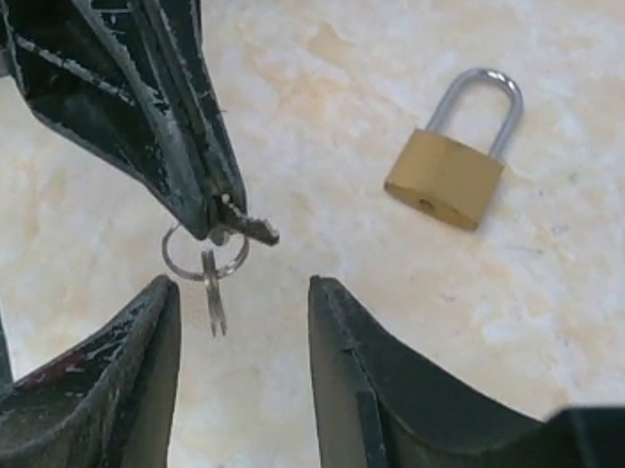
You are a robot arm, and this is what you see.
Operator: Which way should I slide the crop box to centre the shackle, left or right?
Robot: right
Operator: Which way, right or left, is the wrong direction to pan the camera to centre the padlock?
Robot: left
